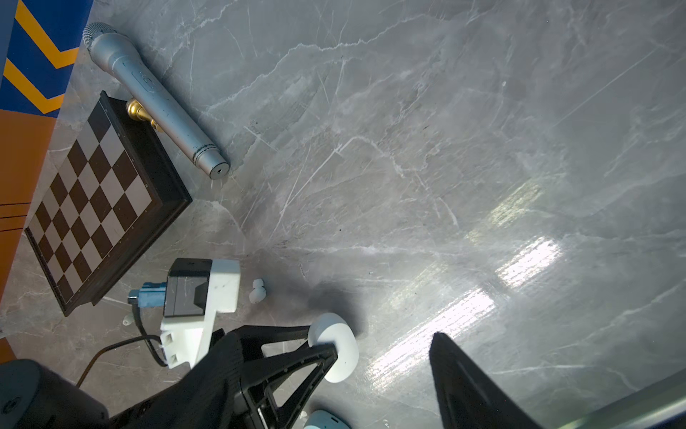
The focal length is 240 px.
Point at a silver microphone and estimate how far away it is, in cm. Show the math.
Pixel: (113, 51)
Endpoints: (86, 25), (228, 169)
Apparent span = √((228 - 86)² + (169 - 25)²) = 202 px
Real span ≈ 23.1 cm
Distance = focal length · real span / apparent span = 240 · 23.1 / 202 = 27.4 cm
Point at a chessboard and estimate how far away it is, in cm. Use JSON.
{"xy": [118, 195], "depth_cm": 30.8}
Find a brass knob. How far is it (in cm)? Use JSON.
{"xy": [137, 112], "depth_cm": 30.0}
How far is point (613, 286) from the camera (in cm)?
17.8
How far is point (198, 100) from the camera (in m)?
0.292
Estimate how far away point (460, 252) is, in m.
0.211
